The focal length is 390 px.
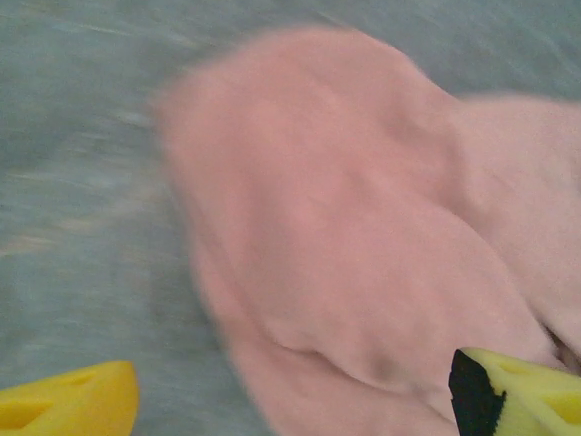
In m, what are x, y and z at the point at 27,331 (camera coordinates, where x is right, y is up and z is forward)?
(-0.128, -0.055, 0.187)

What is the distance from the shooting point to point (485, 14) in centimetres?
24.3

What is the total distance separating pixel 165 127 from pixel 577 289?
23.8cm

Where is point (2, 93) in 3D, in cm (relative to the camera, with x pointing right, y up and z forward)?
(-14.1, 6.1, 19.0)

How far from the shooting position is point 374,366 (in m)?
0.192

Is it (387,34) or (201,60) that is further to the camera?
(387,34)

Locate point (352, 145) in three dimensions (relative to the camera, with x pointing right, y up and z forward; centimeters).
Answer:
(3.3, 3.8, 20.8)

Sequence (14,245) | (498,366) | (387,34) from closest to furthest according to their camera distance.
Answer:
1. (498,366)
2. (14,245)
3. (387,34)

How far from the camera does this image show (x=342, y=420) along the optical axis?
0.681 ft

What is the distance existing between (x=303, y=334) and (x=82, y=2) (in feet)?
0.661

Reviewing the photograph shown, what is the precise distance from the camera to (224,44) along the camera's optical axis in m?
0.211

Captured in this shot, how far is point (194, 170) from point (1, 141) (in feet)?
0.304

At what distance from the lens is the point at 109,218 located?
196 mm

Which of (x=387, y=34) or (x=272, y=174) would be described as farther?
(x=387, y=34)

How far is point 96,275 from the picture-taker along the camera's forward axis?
0.194m

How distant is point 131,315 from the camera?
0.645 ft

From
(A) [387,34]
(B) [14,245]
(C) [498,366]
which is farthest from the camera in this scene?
(A) [387,34]

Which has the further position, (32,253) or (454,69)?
(454,69)

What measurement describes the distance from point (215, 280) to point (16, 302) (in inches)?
3.76

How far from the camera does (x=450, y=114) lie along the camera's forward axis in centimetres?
21.0

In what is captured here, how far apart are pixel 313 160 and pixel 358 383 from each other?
11.9 centimetres

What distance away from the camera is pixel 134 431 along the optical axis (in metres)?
0.194

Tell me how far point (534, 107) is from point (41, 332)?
11.68 inches
